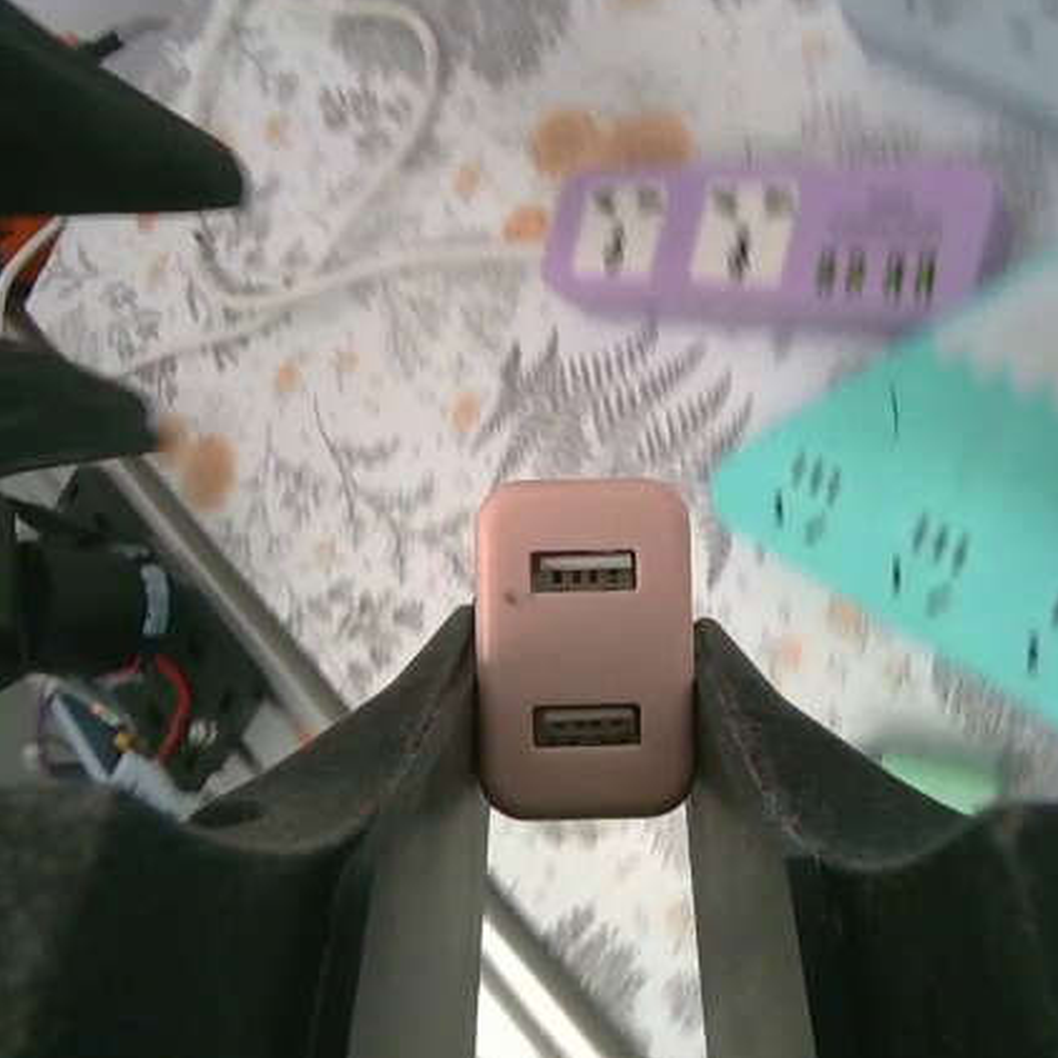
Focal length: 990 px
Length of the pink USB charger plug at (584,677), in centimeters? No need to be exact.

4

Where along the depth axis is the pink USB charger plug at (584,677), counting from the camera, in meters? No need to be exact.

0.12

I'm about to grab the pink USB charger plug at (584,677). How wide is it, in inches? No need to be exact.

1

